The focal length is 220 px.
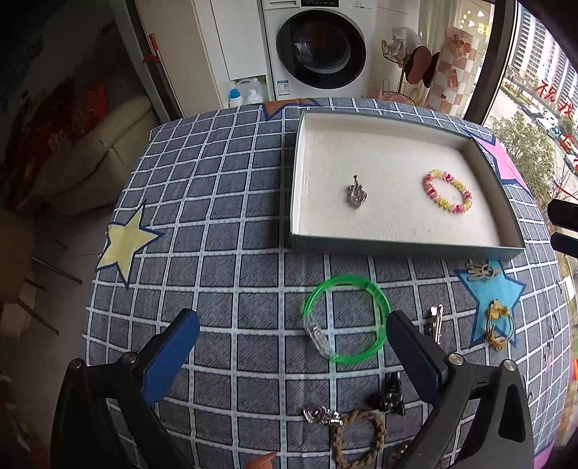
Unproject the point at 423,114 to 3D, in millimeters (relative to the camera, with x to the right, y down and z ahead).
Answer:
(257, -257, 320)

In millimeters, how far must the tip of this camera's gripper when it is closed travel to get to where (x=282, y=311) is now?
63

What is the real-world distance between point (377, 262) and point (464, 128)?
0.39 metres

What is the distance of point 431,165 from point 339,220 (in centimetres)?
17.5

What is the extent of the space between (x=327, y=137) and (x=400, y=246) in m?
0.20

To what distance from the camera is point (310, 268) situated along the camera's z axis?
0.21 meters

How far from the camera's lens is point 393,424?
132 millimetres

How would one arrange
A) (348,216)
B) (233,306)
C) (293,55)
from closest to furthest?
(233,306) → (348,216) → (293,55)

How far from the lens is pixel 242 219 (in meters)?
0.24

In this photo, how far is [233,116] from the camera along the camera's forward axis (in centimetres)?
33.9

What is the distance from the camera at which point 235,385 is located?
0.532 feet

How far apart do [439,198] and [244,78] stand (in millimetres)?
1363

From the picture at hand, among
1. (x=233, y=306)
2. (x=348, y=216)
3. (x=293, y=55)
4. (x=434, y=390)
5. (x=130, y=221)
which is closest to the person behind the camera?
(x=434, y=390)

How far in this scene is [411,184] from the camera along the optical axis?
0.24m

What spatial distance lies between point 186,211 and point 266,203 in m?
0.10

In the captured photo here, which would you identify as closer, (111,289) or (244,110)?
(111,289)

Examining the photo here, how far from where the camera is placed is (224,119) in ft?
1.11

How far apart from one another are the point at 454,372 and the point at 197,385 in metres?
0.20

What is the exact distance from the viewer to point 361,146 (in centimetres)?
27.5

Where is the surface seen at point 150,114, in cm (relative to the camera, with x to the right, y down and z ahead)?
(-76.4, -72.0, 87.5)

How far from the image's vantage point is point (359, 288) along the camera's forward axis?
0.19 meters

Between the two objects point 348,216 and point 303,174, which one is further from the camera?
point 303,174

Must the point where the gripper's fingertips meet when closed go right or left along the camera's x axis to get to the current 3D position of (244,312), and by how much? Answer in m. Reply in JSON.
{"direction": "left", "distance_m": 0.042}

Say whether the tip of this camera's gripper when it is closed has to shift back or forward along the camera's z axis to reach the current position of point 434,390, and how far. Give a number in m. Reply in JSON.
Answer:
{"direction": "back", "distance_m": 0.076}

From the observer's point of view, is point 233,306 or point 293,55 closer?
point 233,306

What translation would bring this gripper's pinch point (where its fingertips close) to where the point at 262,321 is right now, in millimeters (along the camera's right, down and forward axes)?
(-25, 31, 56)

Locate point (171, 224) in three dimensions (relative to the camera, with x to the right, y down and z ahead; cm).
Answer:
(-14.5, -2.7, 24.3)
